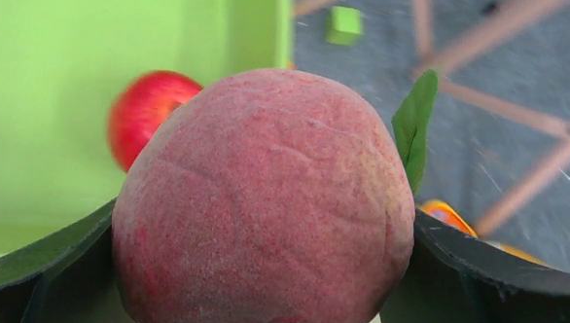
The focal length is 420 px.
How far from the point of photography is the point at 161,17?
1.102 ft

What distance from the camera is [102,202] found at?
30.0 centimetres

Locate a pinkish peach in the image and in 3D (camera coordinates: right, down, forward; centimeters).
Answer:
(266, 207), at (-0.4, 0.9, 8.3)

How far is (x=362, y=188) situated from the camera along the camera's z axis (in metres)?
0.09

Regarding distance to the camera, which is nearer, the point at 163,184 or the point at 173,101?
the point at 163,184

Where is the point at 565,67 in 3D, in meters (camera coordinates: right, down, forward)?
(0.319, -0.107, 0.486)

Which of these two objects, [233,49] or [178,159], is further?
[233,49]

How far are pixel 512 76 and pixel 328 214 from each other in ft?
1.48

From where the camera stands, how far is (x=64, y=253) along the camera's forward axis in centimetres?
8.5

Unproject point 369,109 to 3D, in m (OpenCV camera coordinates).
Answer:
(0.019, -0.012, 0.098)

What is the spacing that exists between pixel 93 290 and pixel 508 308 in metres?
0.08

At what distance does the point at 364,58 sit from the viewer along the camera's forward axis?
0.40m

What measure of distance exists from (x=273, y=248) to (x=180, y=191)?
22mm

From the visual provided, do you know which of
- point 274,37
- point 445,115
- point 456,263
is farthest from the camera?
point 445,115

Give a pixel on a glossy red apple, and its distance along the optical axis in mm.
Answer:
(148, 111), 256 mm

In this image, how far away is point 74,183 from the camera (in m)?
0.30

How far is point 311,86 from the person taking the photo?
0.316ft

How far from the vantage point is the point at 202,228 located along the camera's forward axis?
83mm

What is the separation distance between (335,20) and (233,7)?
94 mm
